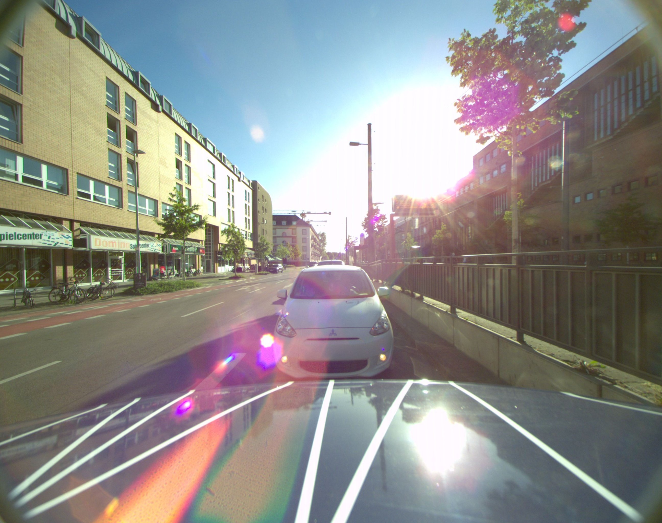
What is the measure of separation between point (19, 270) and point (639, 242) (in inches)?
1808

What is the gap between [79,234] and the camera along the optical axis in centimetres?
1605

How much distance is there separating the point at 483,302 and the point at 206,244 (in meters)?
39.5

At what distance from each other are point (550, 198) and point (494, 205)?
8.58 metres

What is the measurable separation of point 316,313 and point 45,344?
6924 mm

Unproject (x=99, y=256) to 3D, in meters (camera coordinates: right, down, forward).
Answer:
(-18.28, -0.61, 18.27)

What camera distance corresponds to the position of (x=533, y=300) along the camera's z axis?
2315mm

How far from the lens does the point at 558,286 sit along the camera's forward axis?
2058 mm

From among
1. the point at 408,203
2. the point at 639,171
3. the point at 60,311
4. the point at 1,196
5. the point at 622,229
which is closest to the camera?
the point at 408,203

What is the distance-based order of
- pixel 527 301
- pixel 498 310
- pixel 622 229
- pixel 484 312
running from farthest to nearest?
pixel 622 229 > pixel 484 312 > pixel 498 310 > pixel 527 301

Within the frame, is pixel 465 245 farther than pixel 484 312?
Yes

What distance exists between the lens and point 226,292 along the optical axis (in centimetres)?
1478

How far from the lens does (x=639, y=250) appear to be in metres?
20.4

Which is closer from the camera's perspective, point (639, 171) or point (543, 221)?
point (639, 171)

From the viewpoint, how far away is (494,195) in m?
40.8

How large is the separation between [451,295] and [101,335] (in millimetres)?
8365

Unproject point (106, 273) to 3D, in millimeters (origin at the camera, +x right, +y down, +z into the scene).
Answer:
(-18311, 745, 18811)

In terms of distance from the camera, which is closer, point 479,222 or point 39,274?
point 39,274

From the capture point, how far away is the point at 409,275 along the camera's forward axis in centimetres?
615

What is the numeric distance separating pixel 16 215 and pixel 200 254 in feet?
53.6

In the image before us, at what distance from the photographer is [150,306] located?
10.3 m

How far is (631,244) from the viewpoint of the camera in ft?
69.0

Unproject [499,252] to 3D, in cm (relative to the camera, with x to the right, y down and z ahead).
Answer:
(2745, -182, 3811)
